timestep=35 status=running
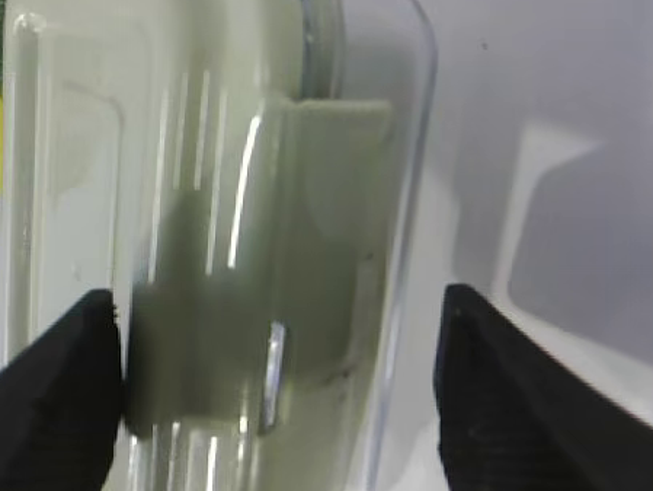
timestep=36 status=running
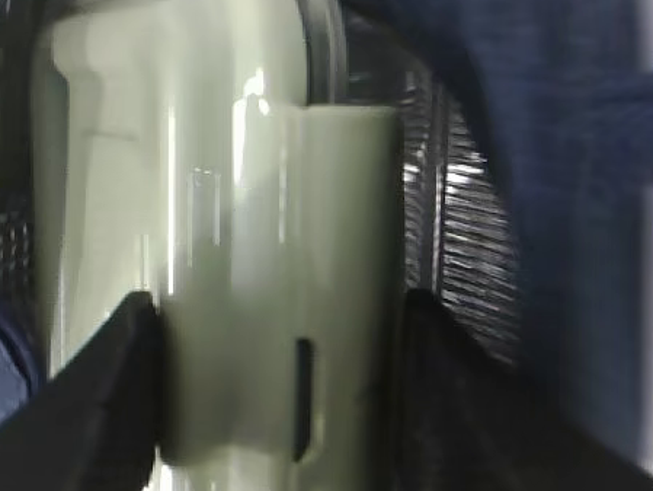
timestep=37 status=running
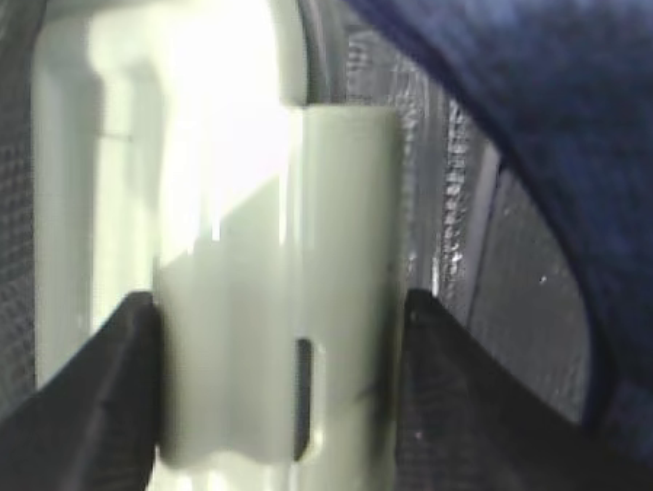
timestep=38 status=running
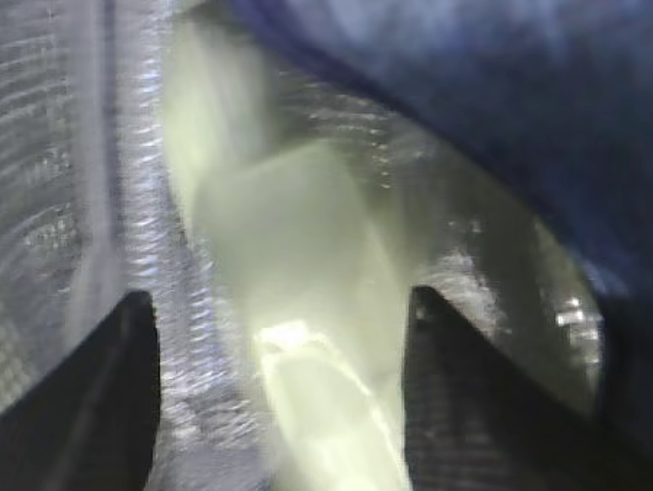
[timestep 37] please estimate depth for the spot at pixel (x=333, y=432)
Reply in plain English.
Close to 9.8 centimetres.

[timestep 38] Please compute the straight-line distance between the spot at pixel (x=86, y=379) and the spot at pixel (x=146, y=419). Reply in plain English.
I'd say 2.2 centimetres.

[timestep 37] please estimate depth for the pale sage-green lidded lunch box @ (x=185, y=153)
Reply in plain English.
Roughly 9.5 centimetres from the viewpoint.

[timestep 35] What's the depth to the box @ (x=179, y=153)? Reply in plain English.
9.6 centimetres or so.

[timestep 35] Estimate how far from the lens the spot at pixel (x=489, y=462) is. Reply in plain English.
The spot at pixel (x=489, y=462) sits about 9.7 centimetres away.

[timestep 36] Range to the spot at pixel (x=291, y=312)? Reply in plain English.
Somewhere near 9.5 centimetres.

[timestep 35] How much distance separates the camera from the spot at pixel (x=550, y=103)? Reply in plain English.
Depth: 12.7 centimetres.

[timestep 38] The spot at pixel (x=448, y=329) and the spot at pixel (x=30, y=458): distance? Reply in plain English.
I'd say 5.7 centimetres.

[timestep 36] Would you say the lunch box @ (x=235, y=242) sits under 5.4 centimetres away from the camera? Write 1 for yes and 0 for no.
0

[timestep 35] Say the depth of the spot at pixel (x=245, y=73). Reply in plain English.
It's roughly 9.1 centimetres from the lens.

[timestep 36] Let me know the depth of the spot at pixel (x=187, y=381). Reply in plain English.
Roughly 10.3 centimetres.

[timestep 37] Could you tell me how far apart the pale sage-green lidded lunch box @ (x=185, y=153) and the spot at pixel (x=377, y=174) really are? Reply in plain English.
Just about 2.6 centimetres.

